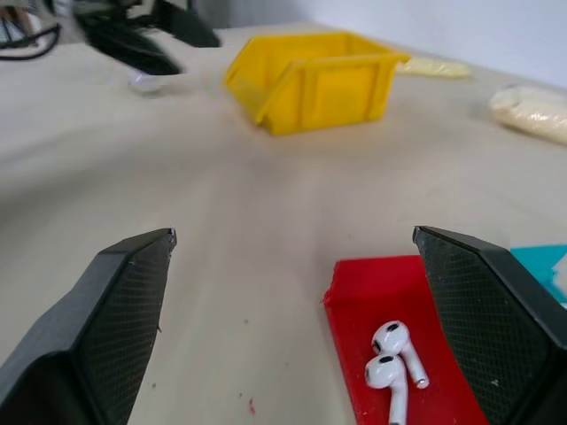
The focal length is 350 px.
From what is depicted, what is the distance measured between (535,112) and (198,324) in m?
0.432

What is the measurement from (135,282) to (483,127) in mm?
453

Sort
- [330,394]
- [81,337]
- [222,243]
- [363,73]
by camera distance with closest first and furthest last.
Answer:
1. [81,337]
2. [330,394]
3. [222,243]
4. [363,73]

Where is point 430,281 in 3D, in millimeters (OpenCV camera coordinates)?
(41, 19, 95)

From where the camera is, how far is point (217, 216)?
0.256m

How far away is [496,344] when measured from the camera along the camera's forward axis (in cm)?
6.6

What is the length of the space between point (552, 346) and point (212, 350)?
0.156m

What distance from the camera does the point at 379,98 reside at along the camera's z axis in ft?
1.243

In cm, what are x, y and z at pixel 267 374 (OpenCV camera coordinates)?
(-0.6, 8.1, 17.4)

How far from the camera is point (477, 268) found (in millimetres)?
72

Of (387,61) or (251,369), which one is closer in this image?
(251,369)

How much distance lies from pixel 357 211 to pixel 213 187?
0.383ft

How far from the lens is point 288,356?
0.593 feet

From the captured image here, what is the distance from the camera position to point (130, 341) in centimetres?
6.9

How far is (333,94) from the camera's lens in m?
0.352

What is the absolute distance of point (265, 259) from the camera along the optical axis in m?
0.228

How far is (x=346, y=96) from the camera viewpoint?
1.182 ft

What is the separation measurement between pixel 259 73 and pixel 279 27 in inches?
16.11

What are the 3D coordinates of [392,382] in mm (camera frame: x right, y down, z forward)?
(54, 81, 166)

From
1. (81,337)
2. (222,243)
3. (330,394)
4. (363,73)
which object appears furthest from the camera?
(363,73)

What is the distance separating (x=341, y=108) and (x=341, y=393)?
0.931ft

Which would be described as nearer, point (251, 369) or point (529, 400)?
point (529, 400)

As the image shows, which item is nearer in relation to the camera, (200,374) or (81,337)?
(81,337)
